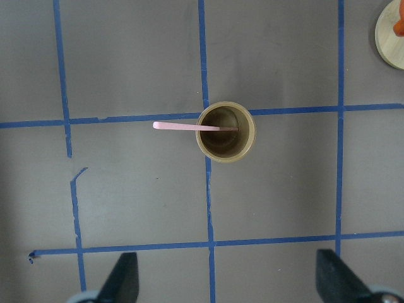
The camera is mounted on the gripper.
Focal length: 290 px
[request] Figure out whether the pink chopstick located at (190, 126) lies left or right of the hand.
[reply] left
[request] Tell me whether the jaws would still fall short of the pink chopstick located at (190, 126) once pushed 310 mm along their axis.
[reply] no
